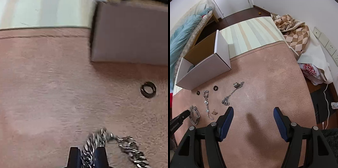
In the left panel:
Relative to the camera, the spot at (123, 104) sits at a depth of 15.2 cm.
The camera sees the spot at (67, 115) at a depth of 14.6 cm.
From where the picture was taken, the spot at (14, 34) is about 17.4 cm away.
The estimated depth of the spot at (35, 116) from the camera is 14.4 cm.
From the viewpoint of this photo, the spot at (29, 60) is 16.3 cm away.
Along the camera's viewing axis, the spot at (16, 29) is 17.6 cm out.
